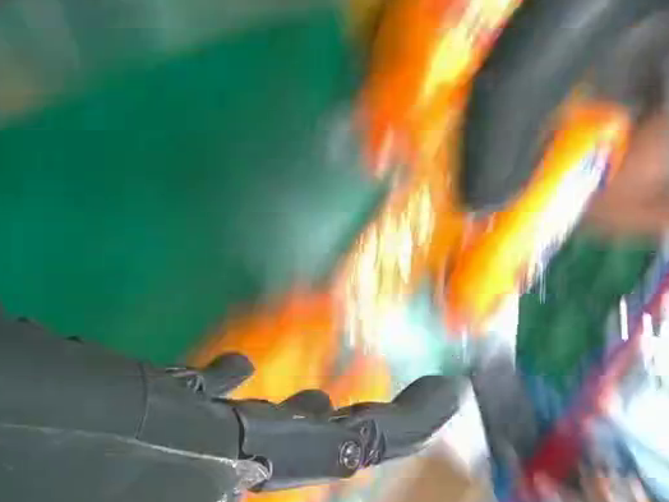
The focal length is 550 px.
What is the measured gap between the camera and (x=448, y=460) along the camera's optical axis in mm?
936

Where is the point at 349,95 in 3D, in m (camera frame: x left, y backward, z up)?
(-0.009, -0.342, 0.096)

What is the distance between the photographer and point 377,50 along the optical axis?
1.094 feet

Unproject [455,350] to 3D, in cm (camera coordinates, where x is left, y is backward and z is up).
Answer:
(-16.9, -77.9, -14.0)

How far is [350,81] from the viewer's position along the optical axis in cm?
33.6

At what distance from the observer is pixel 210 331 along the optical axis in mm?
354

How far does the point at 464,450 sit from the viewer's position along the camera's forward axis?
37.00 inches

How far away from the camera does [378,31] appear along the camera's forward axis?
1.083 ft

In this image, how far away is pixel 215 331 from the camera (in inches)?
14.10

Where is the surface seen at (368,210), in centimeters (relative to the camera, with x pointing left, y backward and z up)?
(-2.5, -42.5, 3.1)

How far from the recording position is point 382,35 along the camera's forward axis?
0.329 m

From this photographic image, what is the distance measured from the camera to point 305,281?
0.409 meters
